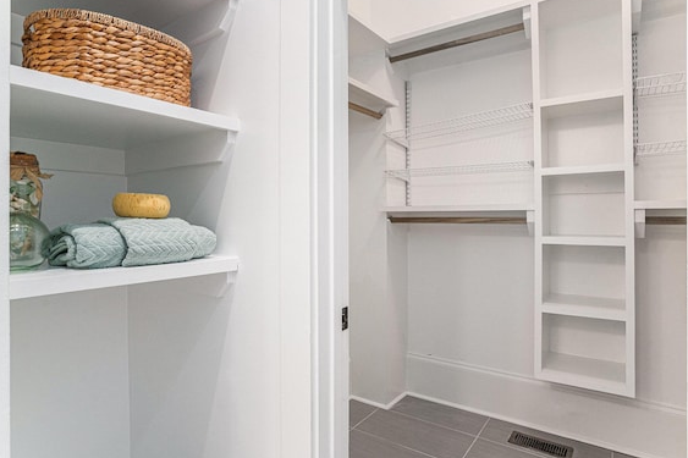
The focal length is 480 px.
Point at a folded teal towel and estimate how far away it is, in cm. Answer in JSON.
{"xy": [127, 243], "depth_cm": 100.6}
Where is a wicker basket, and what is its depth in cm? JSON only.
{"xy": [108, 53], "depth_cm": 101.2}
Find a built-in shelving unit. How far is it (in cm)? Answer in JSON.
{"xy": [584, 192], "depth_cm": 198.2}
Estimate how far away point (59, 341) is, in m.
1.367
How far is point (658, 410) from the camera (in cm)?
182.6
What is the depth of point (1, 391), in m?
0.752
